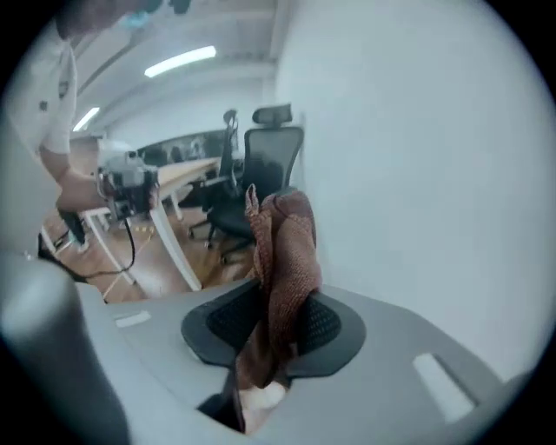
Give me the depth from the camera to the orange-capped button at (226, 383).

This image doesn't seem to have an orange-capped button in it.

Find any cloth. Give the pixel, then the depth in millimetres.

(283, 252), 93 mm

